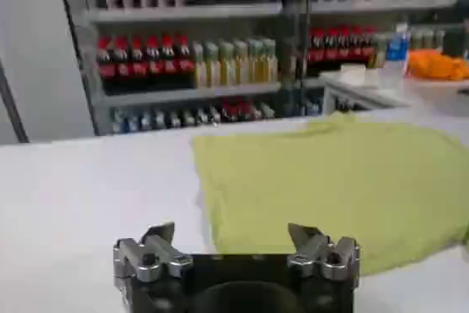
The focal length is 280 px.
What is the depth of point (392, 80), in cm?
100.7
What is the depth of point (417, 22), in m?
1.693
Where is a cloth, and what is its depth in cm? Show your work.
Pixel: (431, 65)
Endpoints: (444, 79), (445, 55)
Apparent size = √((445 − 444)² + (79 − 55)²) = 24 px
Physical size ≈ 9.2 cm
Depth = focal length × physical size ÷ apparent size = 280 × 9.2 ÷ 24 = 107.3 cm
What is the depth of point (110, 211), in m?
0.410
